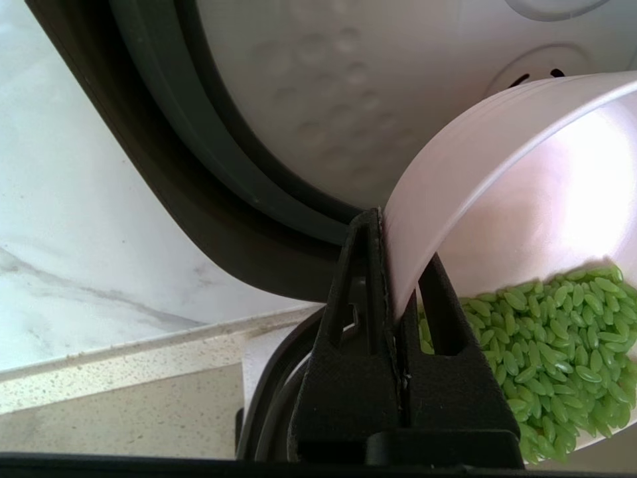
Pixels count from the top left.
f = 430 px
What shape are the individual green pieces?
Small, elongated ovals
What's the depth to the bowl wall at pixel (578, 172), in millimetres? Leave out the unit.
149
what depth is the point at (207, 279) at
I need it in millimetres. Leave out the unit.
353
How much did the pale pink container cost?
Can't tell from the photo
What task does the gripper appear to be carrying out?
Holding or pouring a container of green grains
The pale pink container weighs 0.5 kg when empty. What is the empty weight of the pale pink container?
0.5 kg
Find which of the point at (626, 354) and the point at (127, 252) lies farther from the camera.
point at (127, 252)
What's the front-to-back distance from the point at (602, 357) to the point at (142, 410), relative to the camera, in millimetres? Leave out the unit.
242
